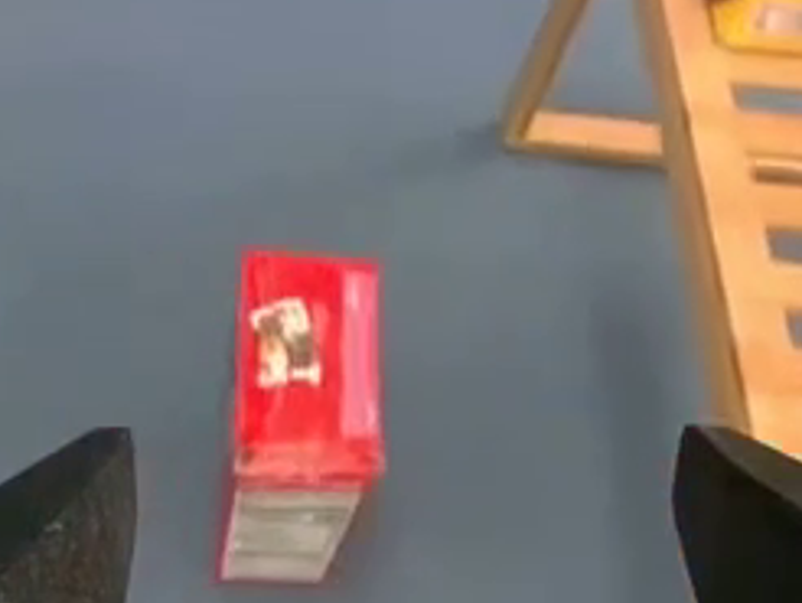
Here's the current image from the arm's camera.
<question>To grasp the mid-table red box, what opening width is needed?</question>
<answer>4.1 cm</answer>
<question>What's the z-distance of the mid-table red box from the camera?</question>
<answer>29.4 cm</answer>
